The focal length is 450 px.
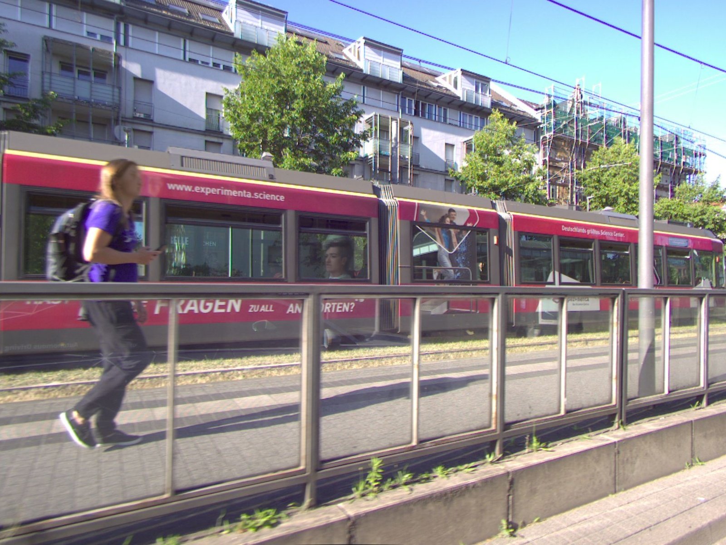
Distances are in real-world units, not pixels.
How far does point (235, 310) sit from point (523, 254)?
7312mm

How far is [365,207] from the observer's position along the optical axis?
895cm

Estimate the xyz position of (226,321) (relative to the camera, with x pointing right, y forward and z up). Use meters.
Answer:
(-2.30, 7.45, -0.78)

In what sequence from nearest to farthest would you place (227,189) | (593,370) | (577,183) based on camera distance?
(593,370) → (227,189) → (577,183)

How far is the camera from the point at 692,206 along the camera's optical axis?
1748 inches

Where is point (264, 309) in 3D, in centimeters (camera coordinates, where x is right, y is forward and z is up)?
(-173, 779, -63)

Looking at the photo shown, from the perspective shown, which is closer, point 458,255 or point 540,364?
point 540,364

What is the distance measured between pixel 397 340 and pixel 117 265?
740cm

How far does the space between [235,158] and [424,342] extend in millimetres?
5062

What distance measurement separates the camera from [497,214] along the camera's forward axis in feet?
35.8

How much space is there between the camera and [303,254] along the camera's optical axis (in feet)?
26.9

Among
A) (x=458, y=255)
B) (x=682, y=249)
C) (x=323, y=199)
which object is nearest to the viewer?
(x=323, y=199)

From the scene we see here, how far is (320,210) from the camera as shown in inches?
334

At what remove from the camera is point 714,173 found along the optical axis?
4517cm

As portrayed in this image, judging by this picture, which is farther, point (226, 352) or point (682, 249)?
point (682, 249)

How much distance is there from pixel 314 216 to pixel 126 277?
6.81 metres

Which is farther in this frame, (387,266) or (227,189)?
(387,266)

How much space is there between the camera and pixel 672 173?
5443cm

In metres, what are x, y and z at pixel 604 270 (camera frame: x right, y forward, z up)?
(7.04, 13.21, 0.04)

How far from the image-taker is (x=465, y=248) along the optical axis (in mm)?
10328

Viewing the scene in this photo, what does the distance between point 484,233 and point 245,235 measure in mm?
5541

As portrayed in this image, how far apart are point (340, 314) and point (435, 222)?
3.03 meters

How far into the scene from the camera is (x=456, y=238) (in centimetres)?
1019
